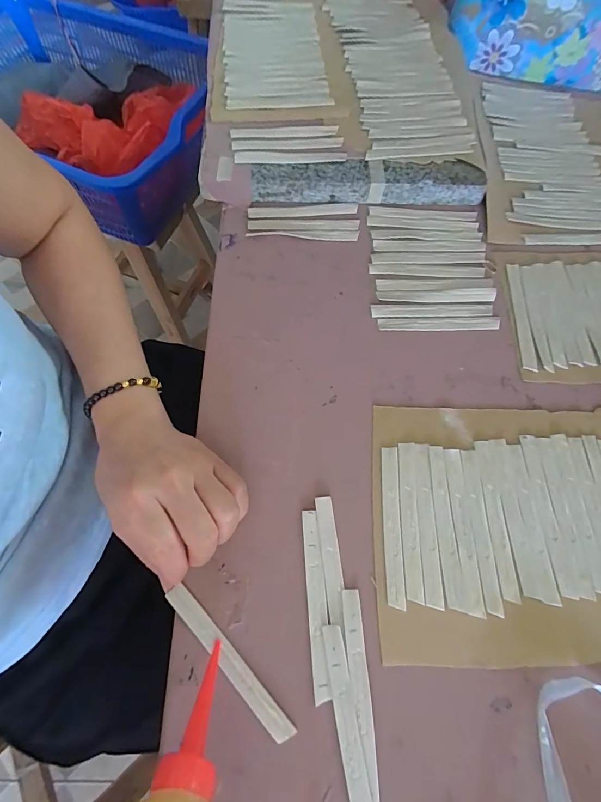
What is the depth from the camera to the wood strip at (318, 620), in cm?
25.9
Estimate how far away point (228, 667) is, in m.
0.243
